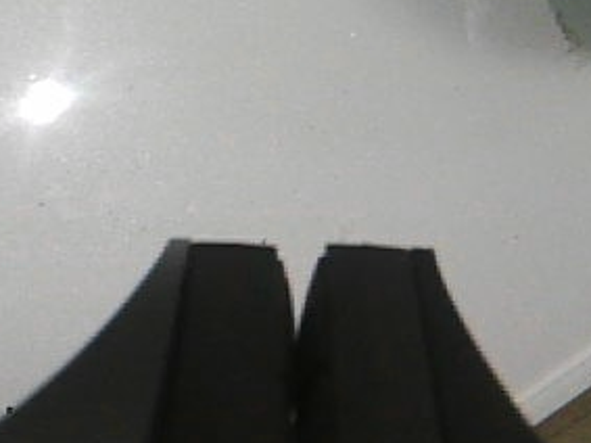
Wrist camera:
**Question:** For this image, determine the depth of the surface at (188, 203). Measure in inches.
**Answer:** 14.3

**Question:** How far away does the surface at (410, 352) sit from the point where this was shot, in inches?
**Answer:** 3.8

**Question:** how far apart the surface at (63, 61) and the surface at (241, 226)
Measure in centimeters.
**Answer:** 9.7

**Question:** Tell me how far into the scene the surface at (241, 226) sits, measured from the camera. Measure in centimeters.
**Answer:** 35.9

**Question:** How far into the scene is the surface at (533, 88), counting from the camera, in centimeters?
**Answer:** 35.9

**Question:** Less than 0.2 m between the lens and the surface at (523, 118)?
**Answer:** no

